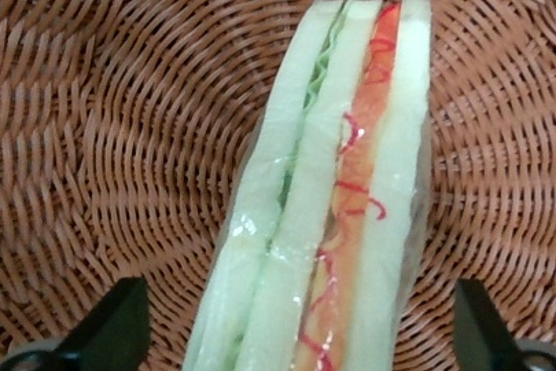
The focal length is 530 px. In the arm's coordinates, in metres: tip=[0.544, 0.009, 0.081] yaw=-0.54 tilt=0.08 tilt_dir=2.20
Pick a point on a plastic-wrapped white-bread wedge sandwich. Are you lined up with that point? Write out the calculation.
Plastic-wrapped white-bread wedge sandwich: pixel (321, 235)
Spot straight below the gripper: (306, 287)
Gap right in the picture: about 0.007 m
Gap up in the picture: about 0.023 m
Picture right, in the arm's axes = (cos(yaw), sin(yaw)) = (cos(-0.54), sin(-0.54)) = (0.858, -0.514)
Picture up, in the arm's axes = (-sin(yaw), cos(yaw)) = (0.514, 0.858)
Move = gap right * picture right + gap up * picture up = 0.007 * (0.858, -0.514) + 0.023 * (0.514, 0.858) = (0.018, 0.016) m
New position = tip + move = (0.544, 0.009) + (0.018, 0.016) = (0.562, 0.025) m
Distance to move = sqrt(0.018^2 + 0.016^2) = 0.024 m
Lined up (within 0.02 m)? 0.024 >= 0.02, so no
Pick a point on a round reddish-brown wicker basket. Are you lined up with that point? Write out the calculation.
Round reddish-brown wicker basket: pixel (69, 96)
Spot straight below the gripper: (306, 287)
Gap right in the picture: about -0.111 m
Gap up in the picture: about 0.053 m
Picture right, in the arm's axes = (cos(yaw), sin(yaw)) = (cos(-0.54), sin(-0.54)) = (0.858, -0.514)
Picture up, in the arm's axes = (-sin(yaw), cos(yaw)) = (0.514, 0.858)
Move = gap right * picture right + gap up * picture up = -0.111 * (0.858, -0.514) + 0.053 * (0.514, 0.858) = (-0.068, 0.103) m
New position = tip + move = (0.544, 0.009) + (-0.068, 0.103) = (0.476, 0.112) m
Distance to move = sqrt((-0.068)^2 + 0.103^2) = 0.123 m
Lined up (within 0.02 m)? 0.123 >= 0.02, so no
